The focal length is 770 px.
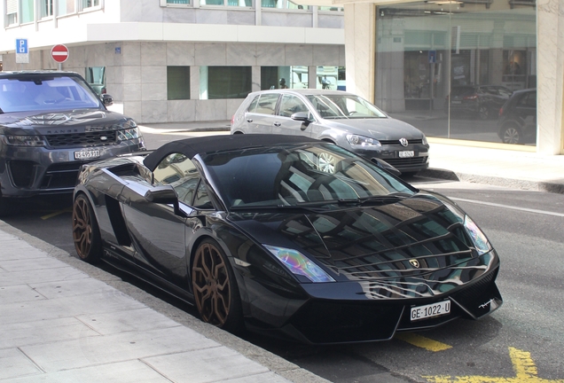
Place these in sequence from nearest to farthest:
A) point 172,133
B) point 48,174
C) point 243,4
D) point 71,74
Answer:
point 48,174, point 71,74, point 172,133, point 243,4

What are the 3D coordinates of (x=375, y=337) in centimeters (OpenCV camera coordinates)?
(56, 87, 460)

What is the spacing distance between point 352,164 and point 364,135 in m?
7.26

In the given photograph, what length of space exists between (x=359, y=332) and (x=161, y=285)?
1.91 m

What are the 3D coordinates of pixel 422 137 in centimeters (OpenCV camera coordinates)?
(250, -96, 1375)

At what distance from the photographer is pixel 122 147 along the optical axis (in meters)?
10.1

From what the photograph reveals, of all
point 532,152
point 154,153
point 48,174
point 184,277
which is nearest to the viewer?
point 184,277

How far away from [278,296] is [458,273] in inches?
45.3

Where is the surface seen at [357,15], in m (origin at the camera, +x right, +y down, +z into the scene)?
(2.10, -4.88, 21.39)

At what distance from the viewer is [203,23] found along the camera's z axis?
3319 centimetres

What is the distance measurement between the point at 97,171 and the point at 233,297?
9.32 ft

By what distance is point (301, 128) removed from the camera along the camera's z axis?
14125 millimetres

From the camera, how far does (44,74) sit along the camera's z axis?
38.0ft

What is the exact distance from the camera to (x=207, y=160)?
5789 mm

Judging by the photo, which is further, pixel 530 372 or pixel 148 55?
pixel 148 55

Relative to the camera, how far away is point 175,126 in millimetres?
30734

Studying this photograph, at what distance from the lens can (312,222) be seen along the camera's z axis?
16.5 ft

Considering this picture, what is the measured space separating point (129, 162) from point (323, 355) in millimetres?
3007

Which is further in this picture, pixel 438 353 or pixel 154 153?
pixel 154 153

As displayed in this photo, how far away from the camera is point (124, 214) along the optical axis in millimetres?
6438

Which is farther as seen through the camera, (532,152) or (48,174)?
(532,152)

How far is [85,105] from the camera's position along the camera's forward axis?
11.3m

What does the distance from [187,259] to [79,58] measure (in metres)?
31.1
